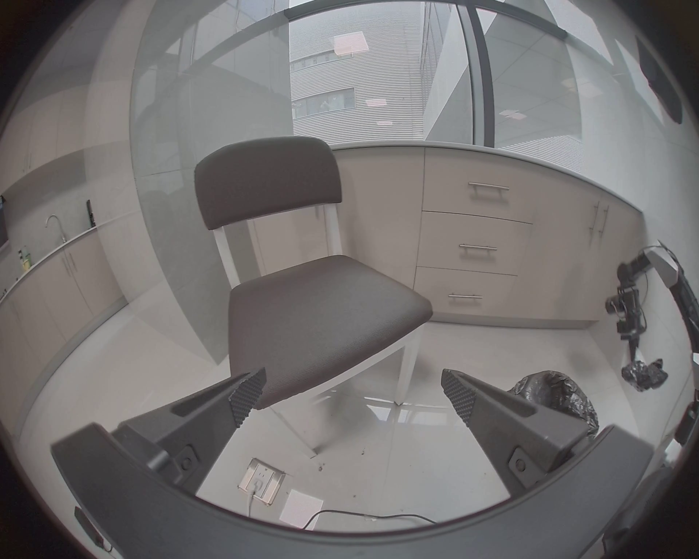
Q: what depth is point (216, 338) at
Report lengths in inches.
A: 27.9 in
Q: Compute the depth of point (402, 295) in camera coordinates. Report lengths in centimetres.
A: 37.6 cm
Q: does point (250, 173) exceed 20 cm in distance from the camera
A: yes
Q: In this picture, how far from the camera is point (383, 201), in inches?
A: 25.6 in
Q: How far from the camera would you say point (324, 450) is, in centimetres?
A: 44.4 cm
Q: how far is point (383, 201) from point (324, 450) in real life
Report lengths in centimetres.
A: 84.9 cm
